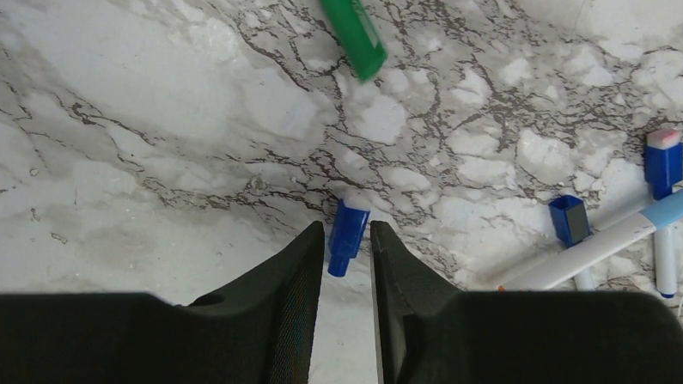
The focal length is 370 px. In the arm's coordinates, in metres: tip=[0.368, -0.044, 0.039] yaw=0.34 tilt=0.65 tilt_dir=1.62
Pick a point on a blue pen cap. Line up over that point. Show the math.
Blue pen cap: at (567, 210)
Going straight down, the gripper lands at: (339, 213)
Gap right in the picture ≈ 0.117 m
Gap up in the picture ≈ -0.005 m
Picture right, in the arm's axes = (cos(yaw), sin(yaw)) = (cos(0.34), sin(0.34)) = (0.943, 0.333)
Picture up, in the arm's axes = (-sin(yaw), cos(yaw)) = (-0.333, 0.943)
Move = gap right · picture right + gap up · picture up = 0.117 · (0.943, 0.333) + (-0.005) · (-0.333, 0.943) = (0.112, 0.034) m
Target = tip + move = (0.368, -0.044) + (0.112, 0.034) = (0.480, -0.010) m
Length of the move = √(0.112² + 0.034²) = 0.117 m
Lined up before moving (within 0.02 m)? 0.117 ≥ 0.02, so no
